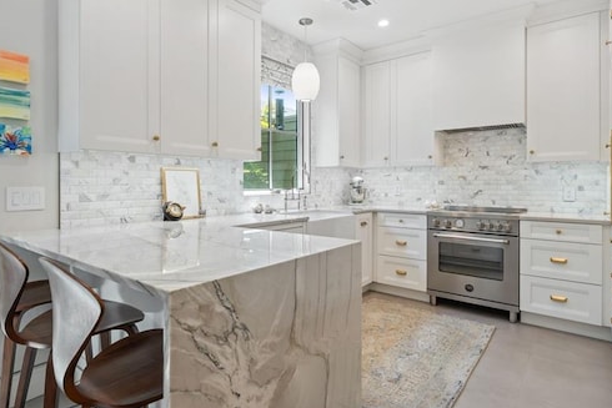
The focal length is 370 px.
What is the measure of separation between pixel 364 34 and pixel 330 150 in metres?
1.31

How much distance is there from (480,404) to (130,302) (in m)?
1.93

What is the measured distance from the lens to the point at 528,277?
3340mm

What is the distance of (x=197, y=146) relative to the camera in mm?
2657

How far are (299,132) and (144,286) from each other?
138 inches

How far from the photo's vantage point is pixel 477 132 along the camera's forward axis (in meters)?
4.10

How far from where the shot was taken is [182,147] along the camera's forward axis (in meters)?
2.55

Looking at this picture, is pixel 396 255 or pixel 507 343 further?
pixel 396 255

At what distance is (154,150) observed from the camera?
7.78ft

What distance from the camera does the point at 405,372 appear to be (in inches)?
98.1

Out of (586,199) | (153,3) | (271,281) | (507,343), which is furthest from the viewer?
(586,199)

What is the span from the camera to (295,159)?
427 centimetres

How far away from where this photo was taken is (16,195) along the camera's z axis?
2.00 metres

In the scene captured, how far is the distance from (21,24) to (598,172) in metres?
4.54

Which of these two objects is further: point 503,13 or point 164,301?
point 503,13

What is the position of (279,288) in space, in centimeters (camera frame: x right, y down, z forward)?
(-9, 28, 125)

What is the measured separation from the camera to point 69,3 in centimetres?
203

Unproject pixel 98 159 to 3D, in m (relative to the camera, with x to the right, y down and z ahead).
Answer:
(-1.37, -0.30, 2.38)

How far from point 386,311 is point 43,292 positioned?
2839 mm

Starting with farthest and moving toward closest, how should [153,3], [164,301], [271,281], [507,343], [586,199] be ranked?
[586,199] → [507,343] → [153,3] → [271,281] → [164,301]

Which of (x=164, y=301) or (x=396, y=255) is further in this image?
(x=396, y=255)

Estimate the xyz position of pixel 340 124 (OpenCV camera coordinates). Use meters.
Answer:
(0.38, -0.92, 4.23)

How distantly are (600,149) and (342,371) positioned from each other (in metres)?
3.11
